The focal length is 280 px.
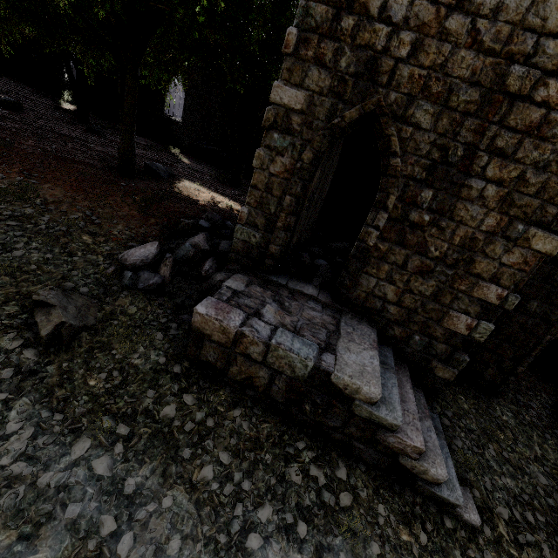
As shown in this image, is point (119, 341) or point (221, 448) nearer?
point (221, 448)

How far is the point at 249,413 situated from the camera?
5.05 m

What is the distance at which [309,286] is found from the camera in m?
7.05

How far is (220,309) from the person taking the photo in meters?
5.07

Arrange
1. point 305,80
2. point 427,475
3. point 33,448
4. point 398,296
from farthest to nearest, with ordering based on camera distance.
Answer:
point 398,296 → point 305,80 → point 427,475 → point 33,448

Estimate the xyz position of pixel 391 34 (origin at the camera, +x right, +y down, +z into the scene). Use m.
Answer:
(1.91, -4.13, 4.71)

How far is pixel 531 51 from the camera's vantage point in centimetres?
435

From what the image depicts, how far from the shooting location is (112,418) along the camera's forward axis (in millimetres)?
4250

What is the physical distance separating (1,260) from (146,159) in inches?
374

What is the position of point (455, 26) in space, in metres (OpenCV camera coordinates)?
(2.84, -4.05, 4.48)

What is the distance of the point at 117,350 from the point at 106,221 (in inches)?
166

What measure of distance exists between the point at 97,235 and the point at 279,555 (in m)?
7.48

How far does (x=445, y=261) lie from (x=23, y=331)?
7991 millimetres

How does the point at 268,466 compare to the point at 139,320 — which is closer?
the point at 268,466

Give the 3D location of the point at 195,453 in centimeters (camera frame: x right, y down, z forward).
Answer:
(-128, 270, 430)

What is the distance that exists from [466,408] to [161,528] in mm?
6955

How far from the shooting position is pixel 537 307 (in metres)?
6.58

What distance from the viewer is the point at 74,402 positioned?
14.1ft

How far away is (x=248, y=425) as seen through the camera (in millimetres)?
4859

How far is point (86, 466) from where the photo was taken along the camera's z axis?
12.4ft

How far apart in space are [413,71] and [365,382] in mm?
5356

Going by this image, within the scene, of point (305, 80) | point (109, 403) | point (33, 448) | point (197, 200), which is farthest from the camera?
point (197, 200)

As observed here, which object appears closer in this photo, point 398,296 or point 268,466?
point 268,466
